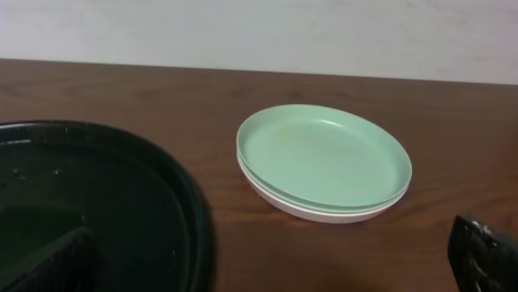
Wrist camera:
Depth-wise, along the approach, the pale green plate @ column 318, row 155 lies in front of the fingers by 28.1 cm.
Relative to my fingers, the pale green plate @ column 318, row 155 is on my right.
